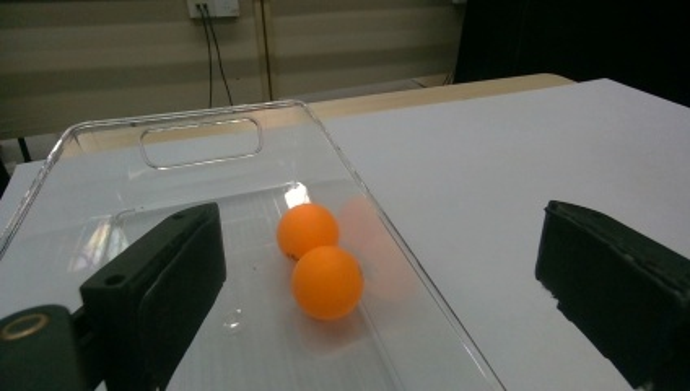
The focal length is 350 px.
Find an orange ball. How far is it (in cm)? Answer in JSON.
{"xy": [326, 272], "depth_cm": 18.3}
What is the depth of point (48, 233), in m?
0.209
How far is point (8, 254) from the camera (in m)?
0.158
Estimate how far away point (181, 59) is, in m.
1.305
